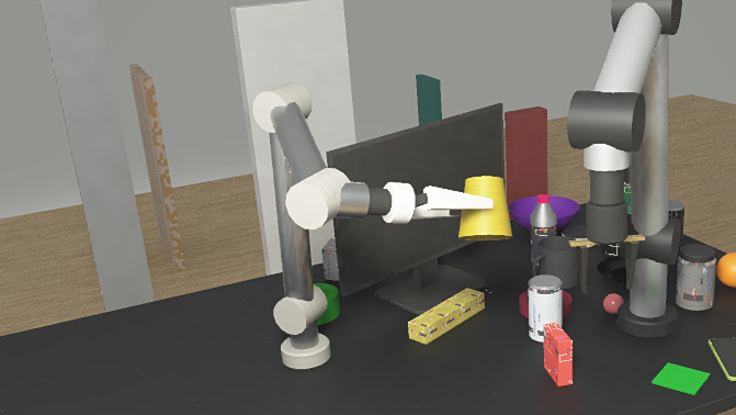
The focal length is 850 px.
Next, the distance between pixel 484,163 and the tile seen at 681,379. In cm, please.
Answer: 69
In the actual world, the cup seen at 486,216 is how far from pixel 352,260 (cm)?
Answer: 46
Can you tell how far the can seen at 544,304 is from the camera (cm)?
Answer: 162
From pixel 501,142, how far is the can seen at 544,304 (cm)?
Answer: 49
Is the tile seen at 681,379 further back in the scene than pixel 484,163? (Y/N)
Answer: N
